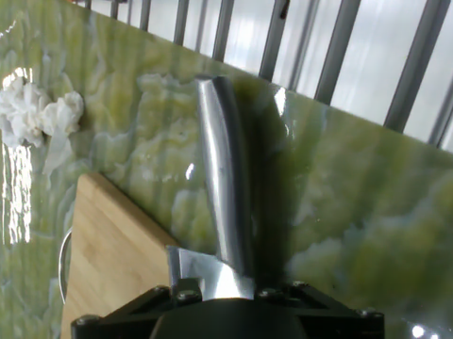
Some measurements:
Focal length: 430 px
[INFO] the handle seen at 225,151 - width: 2 cm
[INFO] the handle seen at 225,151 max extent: 10 cm
